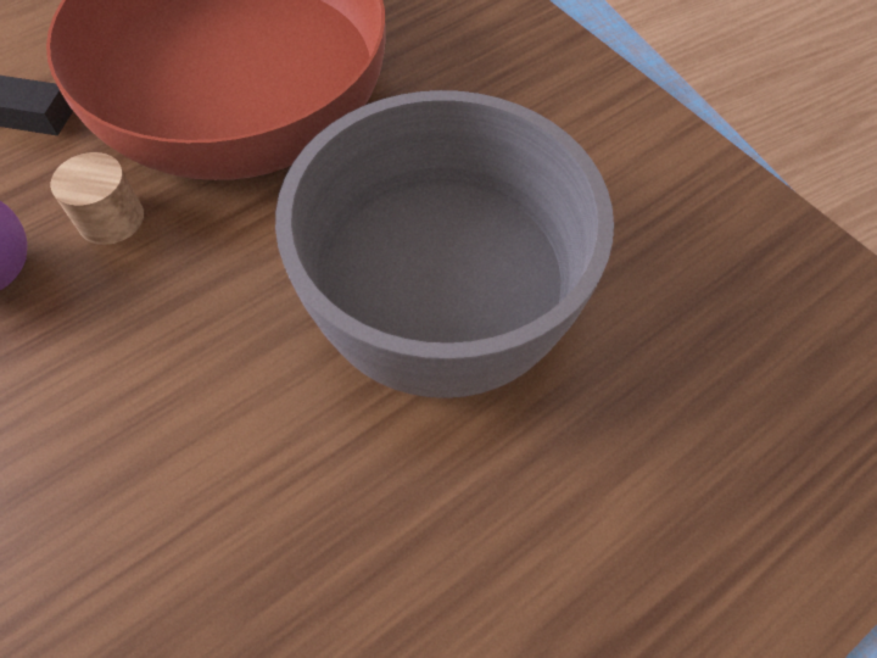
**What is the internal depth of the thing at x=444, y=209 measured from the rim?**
3.8 centimetres

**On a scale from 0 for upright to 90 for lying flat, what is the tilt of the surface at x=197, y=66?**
90 degrees

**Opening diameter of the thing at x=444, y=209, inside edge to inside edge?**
9.7 centimetres

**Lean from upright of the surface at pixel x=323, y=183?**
7 degrees

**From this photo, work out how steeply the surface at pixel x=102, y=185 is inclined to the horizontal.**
0 degrees

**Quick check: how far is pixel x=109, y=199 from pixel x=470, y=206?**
13.2 centimetres

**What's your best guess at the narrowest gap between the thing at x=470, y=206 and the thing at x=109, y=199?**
6.8 centimetres

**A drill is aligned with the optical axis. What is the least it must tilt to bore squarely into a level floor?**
30 degrees

